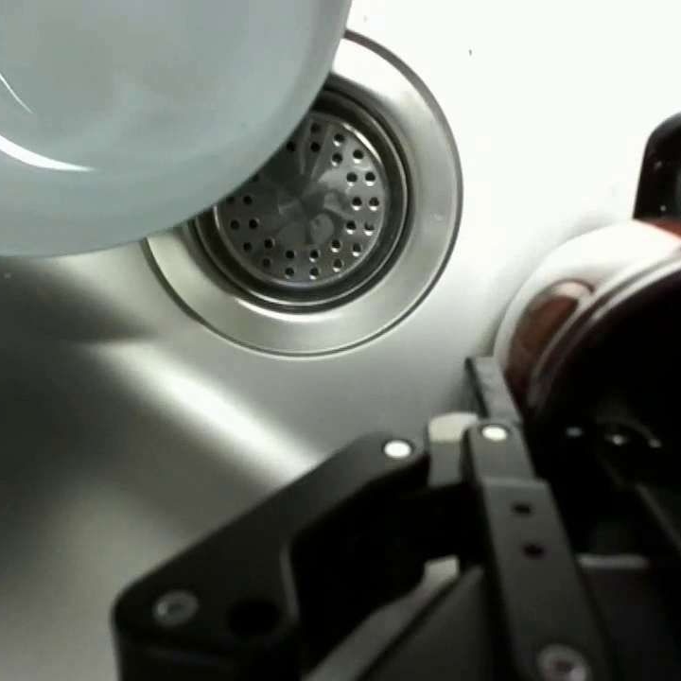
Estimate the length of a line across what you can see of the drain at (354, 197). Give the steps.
True size: about 11.7 cm
Endpoints: (222, 334), (439, 110)
Apparent size = sqrt((439 - 222)^2 + (334 - 110)^2) = 312 px
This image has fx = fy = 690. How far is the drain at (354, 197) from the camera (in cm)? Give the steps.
Depth = focal length * true size / apparent size = 690 * 11.7 / 312 = 25.9 cm
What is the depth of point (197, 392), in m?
0.267
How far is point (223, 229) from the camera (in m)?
0.261
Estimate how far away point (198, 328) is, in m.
0.264
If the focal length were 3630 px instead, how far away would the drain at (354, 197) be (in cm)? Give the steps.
Depth = focal length * true size / apparent size = 3630 * 11.7 / 312 = 136.1 cm
